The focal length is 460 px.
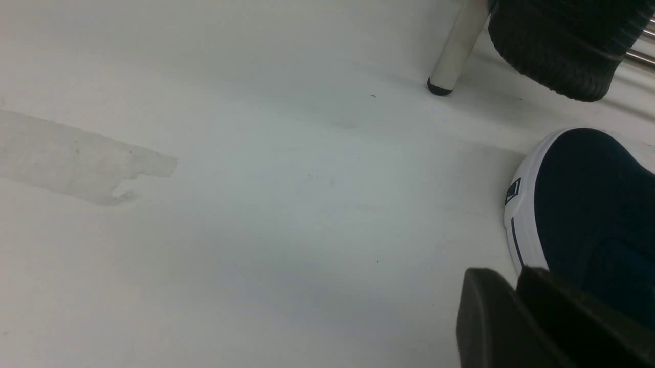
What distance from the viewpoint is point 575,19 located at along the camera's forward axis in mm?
267

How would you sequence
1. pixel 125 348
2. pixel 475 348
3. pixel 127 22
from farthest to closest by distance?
pixel 127 22 → pixel 125 348 → pixel 475 348

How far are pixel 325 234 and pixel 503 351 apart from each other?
18.1 centimetres

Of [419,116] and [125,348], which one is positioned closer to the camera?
[125,348]

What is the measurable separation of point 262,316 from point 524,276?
14.1cm

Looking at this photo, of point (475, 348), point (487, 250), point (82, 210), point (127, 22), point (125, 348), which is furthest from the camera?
point (127, 22)

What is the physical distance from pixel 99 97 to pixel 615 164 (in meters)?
0.327

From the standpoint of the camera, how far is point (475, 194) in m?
0.315

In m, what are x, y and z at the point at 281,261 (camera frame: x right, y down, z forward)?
(-0.025, 0.038, 0.243)

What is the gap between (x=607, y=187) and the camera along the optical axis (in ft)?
0.896

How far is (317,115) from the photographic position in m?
0.333

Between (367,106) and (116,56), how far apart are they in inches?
7.18

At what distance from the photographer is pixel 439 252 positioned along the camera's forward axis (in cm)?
27.3

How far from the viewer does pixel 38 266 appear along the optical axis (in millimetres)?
213

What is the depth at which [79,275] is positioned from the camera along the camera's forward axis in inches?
8.43

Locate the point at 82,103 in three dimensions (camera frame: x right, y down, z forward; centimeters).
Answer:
(-15.3, -5.4, 28.8)

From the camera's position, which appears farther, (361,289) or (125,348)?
(361,289)

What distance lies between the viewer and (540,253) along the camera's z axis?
10.23 inches

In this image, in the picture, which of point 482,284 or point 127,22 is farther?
point 127,22

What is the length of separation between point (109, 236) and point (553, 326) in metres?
0.206

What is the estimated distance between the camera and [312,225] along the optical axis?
26.4 cm

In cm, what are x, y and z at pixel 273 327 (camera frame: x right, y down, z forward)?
(-2.6, 6.5, 21.8)

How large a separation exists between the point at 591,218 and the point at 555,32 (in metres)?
0.111
